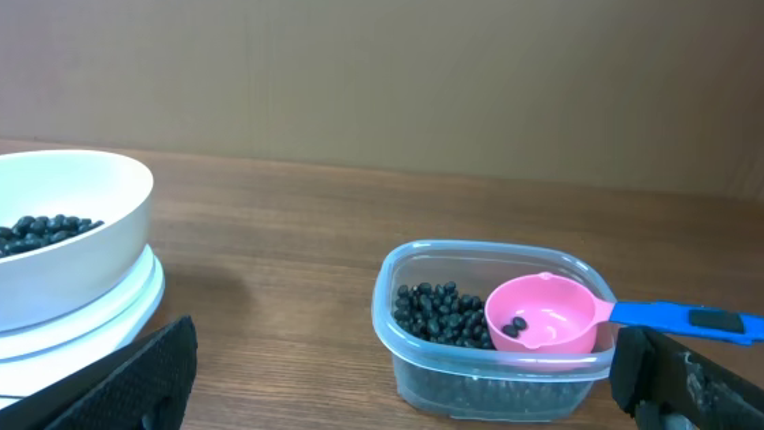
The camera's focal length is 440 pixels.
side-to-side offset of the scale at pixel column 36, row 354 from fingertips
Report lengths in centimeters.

23.4 to the left

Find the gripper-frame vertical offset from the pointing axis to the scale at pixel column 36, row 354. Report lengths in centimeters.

13.8 down

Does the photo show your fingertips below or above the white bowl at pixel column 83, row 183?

below

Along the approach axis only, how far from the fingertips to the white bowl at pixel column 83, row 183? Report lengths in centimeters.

26.1

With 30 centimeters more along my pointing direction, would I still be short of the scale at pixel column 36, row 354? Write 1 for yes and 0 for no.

0

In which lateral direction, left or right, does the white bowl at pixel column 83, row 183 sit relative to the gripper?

left

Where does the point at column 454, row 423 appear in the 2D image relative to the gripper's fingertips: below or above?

below

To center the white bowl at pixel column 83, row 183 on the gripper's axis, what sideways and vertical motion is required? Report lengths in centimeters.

27.7 to the left; 8.2 down

